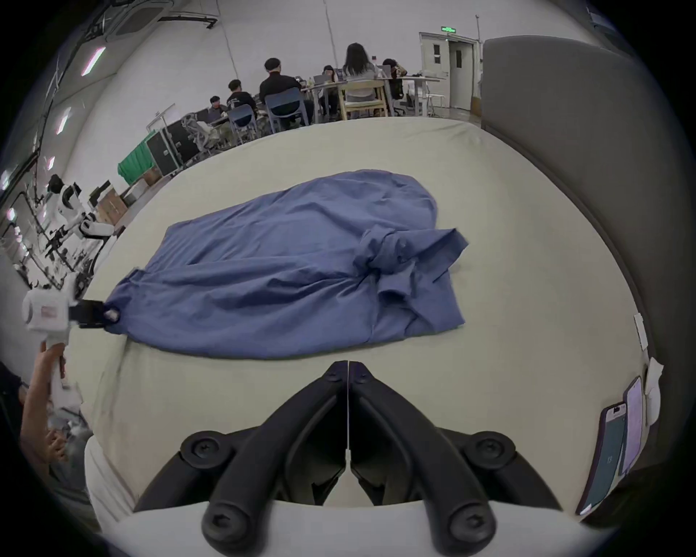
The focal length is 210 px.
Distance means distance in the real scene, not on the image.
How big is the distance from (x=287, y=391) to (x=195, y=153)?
620.2 centimetres

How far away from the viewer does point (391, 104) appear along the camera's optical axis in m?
2.172

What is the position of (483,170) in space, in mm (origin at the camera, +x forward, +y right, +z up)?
(405, 347, 278)

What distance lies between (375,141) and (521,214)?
19.52 inches

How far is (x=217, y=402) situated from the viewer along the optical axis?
0.593ft

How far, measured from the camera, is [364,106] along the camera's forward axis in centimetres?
193.3

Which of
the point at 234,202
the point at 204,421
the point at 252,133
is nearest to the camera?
the point at 204,421

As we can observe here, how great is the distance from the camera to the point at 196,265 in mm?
309

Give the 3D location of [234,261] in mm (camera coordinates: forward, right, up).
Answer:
(293, -178, 27)

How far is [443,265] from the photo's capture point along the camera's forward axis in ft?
0.770

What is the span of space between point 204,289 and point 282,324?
167mm

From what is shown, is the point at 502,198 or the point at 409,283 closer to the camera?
the point at 409,283

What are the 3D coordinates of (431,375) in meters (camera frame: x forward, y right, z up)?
(0.177, 0.082, -0.094)

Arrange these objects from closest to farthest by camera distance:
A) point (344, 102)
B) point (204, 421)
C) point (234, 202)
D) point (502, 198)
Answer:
point (204, 421)
point (502, 198)
point (234, 202)
point (344, 102)

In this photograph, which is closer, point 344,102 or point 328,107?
point 344,102

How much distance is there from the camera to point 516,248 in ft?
0.823

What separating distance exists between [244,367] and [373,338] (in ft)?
0.499

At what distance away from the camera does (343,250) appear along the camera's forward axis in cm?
27.3

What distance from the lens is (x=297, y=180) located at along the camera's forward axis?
0.467 metres

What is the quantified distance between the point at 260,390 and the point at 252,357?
0.132ft

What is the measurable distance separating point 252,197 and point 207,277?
268 mm

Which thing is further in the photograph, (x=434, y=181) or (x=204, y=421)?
(x=434, y=181)

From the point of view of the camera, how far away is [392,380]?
181mm
